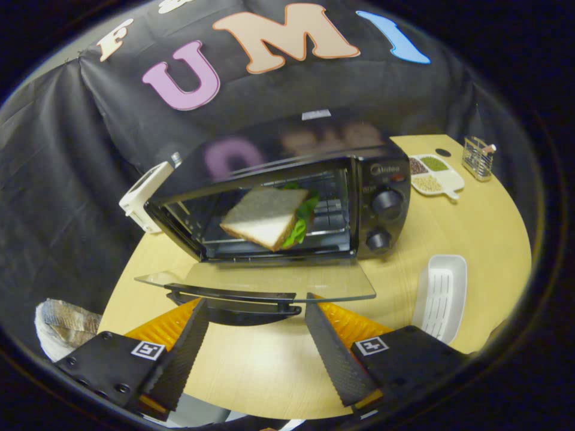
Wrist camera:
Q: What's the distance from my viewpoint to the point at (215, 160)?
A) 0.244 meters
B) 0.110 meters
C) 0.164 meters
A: A
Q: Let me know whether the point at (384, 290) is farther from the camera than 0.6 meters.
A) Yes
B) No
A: B
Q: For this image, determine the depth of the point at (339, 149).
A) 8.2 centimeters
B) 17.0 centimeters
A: B
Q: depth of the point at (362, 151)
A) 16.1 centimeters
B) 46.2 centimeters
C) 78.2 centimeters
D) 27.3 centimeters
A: A
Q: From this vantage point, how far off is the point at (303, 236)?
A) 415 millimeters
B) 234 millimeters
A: B
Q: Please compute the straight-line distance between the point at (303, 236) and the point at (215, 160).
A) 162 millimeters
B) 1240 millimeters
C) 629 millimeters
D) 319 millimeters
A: A
